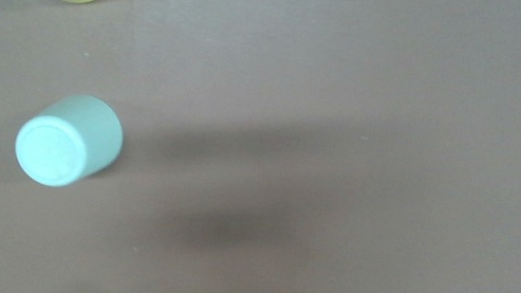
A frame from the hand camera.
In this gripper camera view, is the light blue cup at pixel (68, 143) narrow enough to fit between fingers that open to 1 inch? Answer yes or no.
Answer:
no
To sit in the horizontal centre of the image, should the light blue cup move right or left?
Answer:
right
